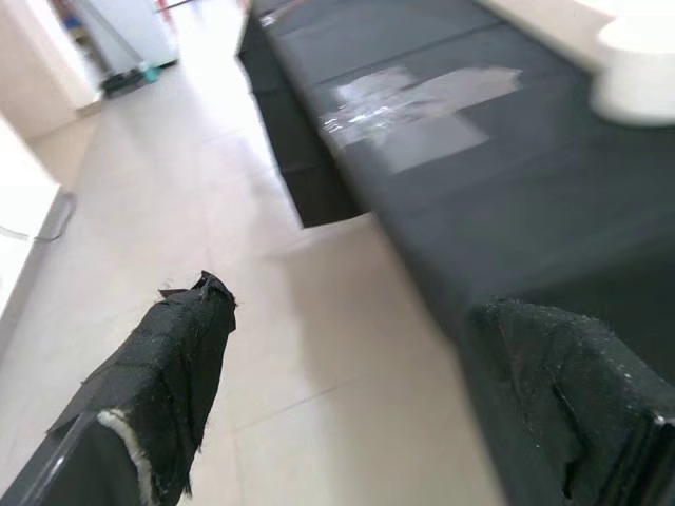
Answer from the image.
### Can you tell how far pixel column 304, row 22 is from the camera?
About 52.6 cm.

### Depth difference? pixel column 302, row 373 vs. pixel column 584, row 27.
About 68.6 cm.

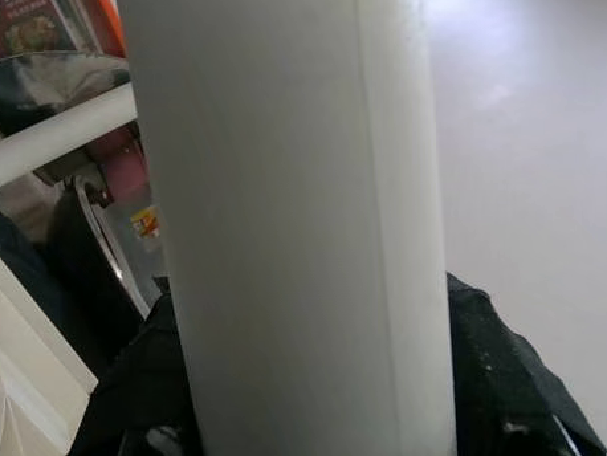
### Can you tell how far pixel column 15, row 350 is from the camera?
About 47.0 cm.

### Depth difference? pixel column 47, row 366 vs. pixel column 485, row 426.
About 43.4 cm.

